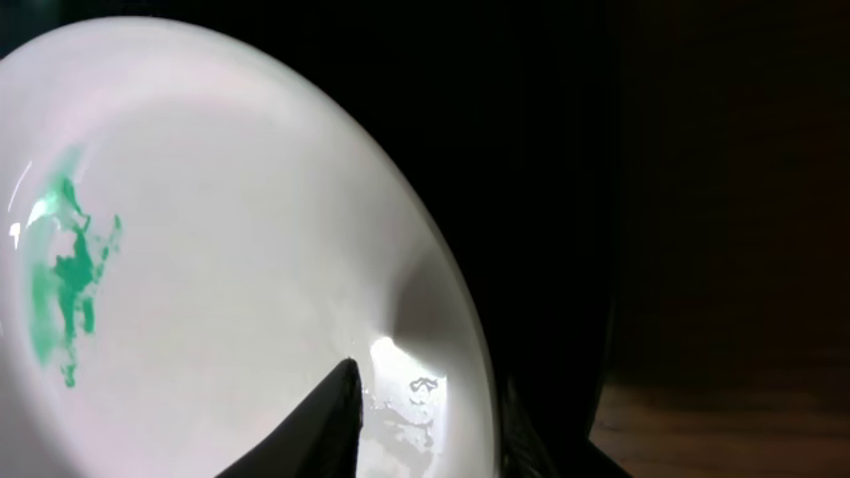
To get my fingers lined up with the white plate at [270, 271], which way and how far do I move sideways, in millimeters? Left by 42 mm
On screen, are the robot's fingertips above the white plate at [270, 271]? No
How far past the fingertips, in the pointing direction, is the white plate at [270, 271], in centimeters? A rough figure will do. Approx. 3 cm
